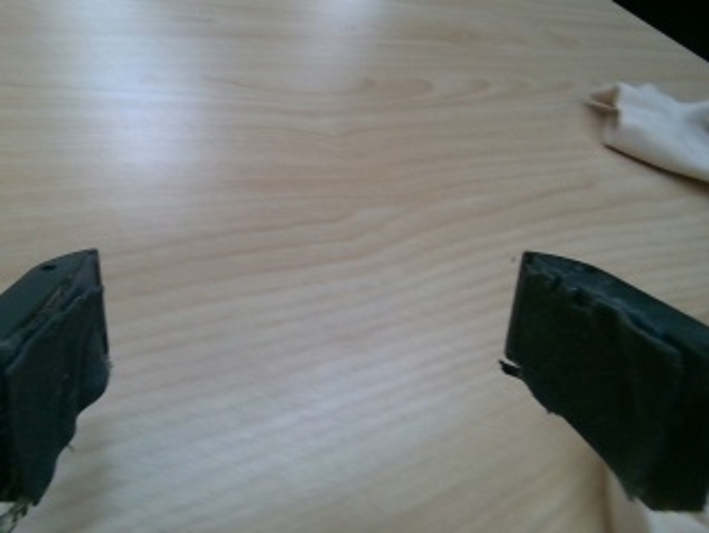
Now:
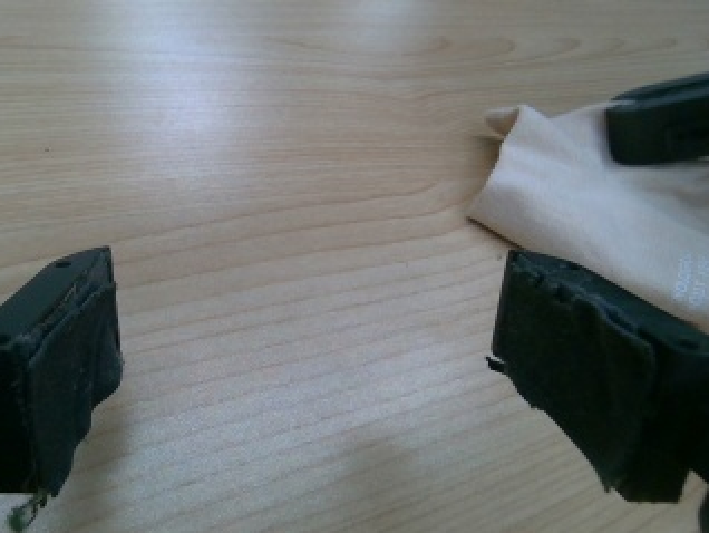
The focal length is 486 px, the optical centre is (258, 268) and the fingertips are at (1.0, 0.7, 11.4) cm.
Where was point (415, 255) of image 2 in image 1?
[334, 277]
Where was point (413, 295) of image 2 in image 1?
[332, 313]
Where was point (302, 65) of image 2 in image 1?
[236, 103]
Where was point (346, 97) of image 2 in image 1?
[276, 132]
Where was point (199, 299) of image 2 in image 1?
[137, 320]
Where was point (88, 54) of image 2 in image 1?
[34, 91]
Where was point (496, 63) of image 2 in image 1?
[414, 102]
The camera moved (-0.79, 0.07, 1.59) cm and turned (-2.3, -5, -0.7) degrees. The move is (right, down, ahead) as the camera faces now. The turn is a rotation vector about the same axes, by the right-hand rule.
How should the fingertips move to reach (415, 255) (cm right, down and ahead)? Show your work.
Same point in image 1: (334, 277)
Lens distortion: small
Corrected for the turn = (334, 277) rotated by (2.3, 5, 0.7) degrees = (378, 259)
Shift in x = 378 - 415 = -37 px
Pixels from centre = 378 - 258 = 120 px
Depth = (focal length * move right - pixels from centre * move ahead) / shift = (486 * (-0.79) - 120 * 1.59) / (-37) = (-383.94 - 190.8) / (-37) = -574.74 / (-37) = 15.5 cm
Right of the camera = (x - centre x) * depth / focal length = (415 - 258) * 15.5 / 486 = 5.0 cm
Down from the camera = (y - centre y) * depth / focal length = (255 - 268) * 15.5 / 486 = -0.4 cm
From the fingertips = (right, down, depth) - fingertips = (5.0, -0.4, 15.5) - (1.0, 0.7, 11.4) = (4.0, -1.1, 4.1) cm
Is that point where the fingertips would close? no
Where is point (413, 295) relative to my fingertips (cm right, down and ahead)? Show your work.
Same point in image 1: (332, 313)
Lens distortion: small
Corrected for the turn = (332, 313) rotated by (2.3, 5, 0.7) degrees = (375, 295)
Shift in x = 375 - 413 = -38 px
Pixels from centre = 375 - 258 = 117 px
Depth = (focal length * move right - pixels from centre * move ahead) / shift = (486 * (-0.79) - 117 * 1.59) / (-38) = (-383.94 - 186.03) / (-38) = -569.97 / (-38) = 15.0 cm
Right of the camera = (x - centre x) * depth / focal length = (413 - 258) * 15.0 / 486 = 4.8 cm
Down from the camera = (y - centre y) * depth / focal length = (295 - 268) * 15.0 / 486 = 0.8 cm
From the fingertips = (right, down, depth) - fingertips = (4.8, 0.8, 15.0) - (1.0, 0.7, 11.4) = (3.8, 0.1, 3.6) cm
Is that point where the fingertips would close? no
